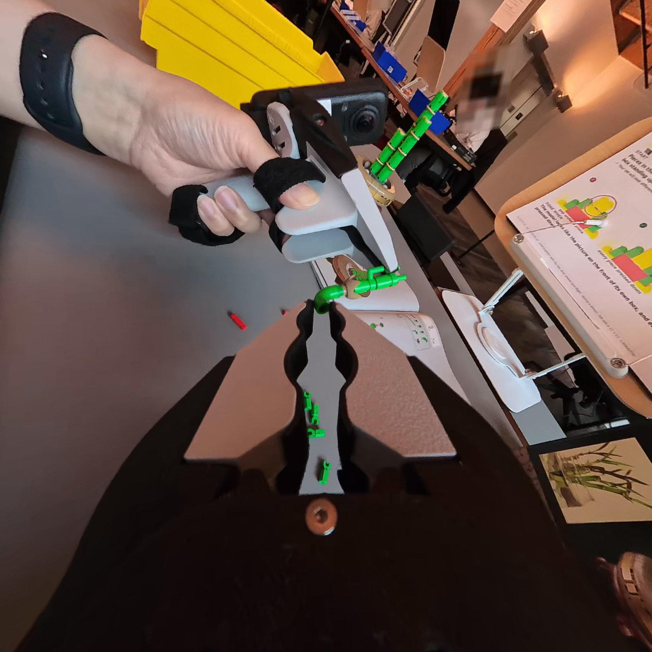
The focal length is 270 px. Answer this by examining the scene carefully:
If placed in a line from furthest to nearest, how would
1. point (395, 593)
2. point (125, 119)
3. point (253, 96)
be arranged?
point (253, 96) → point (125, 119) → point (395, 593)

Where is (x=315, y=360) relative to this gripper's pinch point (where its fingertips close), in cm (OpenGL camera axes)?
(-0.8, -4.4, -9.4)

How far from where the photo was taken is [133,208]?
0.222 metres

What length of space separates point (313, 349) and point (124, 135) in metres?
0.202

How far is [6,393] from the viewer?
0.129 m

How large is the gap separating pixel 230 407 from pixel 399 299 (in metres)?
0.337

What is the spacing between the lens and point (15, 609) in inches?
4.00

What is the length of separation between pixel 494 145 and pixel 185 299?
3.238 m

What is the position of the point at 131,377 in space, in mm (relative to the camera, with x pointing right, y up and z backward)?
(-115, -30, -161)

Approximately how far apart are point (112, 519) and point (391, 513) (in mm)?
54

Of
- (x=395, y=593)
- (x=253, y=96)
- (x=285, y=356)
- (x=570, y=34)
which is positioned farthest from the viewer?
(x=570, y=34)

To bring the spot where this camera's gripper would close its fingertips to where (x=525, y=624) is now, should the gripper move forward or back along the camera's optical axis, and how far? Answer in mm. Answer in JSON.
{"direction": "back", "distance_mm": 114}

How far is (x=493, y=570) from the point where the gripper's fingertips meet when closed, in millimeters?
125

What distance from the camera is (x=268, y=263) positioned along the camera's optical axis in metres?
0.280

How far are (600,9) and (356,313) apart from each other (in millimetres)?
7737

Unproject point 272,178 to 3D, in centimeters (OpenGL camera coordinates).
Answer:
(-3.2, 8.7, -16.1)

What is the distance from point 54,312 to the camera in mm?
156

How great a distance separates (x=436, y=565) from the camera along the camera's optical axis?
0.145 ft

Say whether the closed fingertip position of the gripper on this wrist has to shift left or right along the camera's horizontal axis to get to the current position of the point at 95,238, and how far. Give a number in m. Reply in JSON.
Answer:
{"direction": "left", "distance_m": 0.160}

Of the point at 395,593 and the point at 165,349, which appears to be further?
the point at 165,349

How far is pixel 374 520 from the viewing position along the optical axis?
0.162ft

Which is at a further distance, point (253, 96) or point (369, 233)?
point (253, 96)

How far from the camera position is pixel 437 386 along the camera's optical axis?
8.3 cm

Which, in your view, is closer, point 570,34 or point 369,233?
point 369,233

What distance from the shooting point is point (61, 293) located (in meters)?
0.163

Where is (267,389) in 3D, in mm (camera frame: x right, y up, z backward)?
(-18, -19, -82)

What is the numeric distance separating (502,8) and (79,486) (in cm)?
412.5
